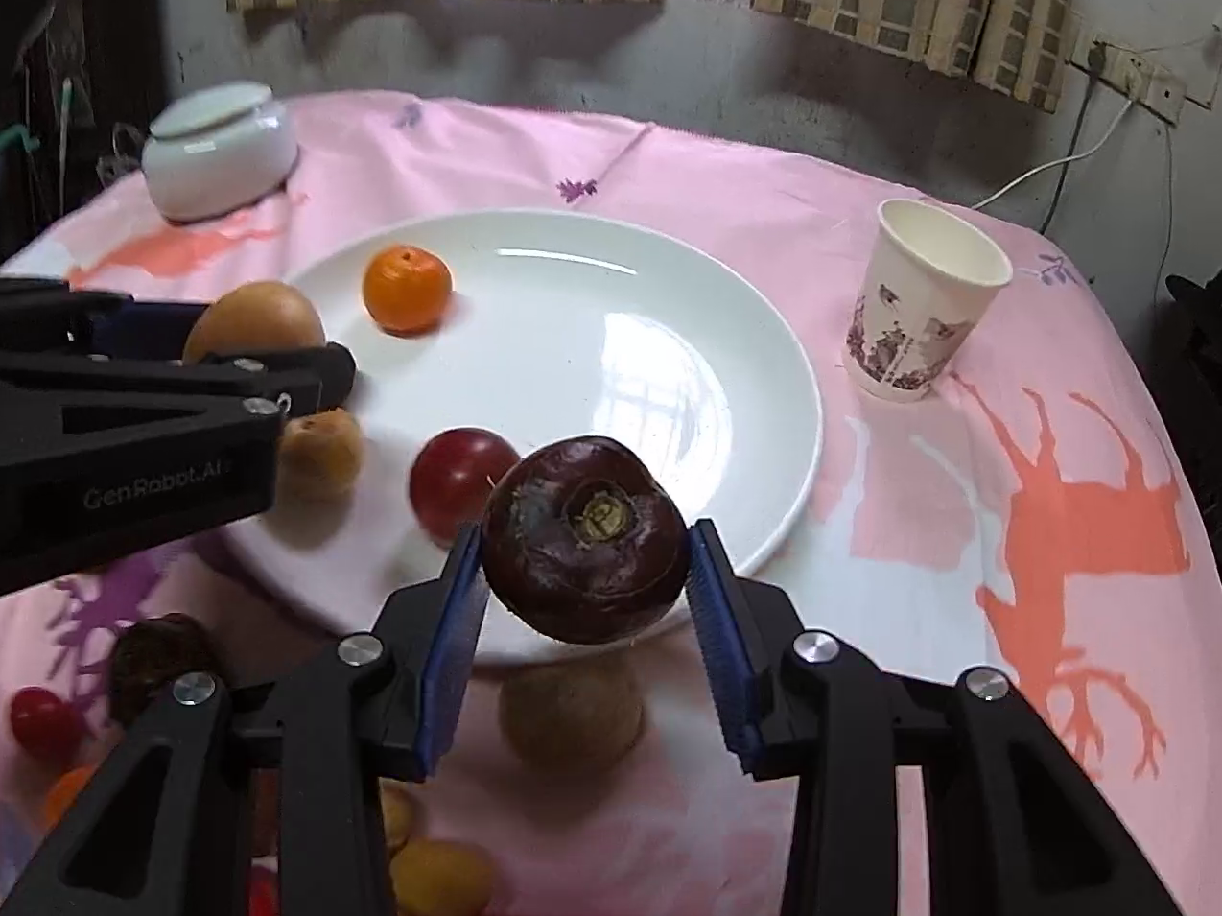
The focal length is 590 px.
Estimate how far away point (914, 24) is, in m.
0.567
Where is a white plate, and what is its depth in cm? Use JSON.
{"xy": [694, 356], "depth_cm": 27.7}
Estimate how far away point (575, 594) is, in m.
0.099
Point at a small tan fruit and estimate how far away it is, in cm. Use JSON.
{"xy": [319, 453], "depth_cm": 18.8}
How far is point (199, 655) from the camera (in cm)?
14.1
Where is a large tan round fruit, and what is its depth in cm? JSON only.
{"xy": [252, 322], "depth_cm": 14.2}
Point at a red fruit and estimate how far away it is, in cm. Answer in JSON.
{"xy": [460, 482], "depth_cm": 17.8}
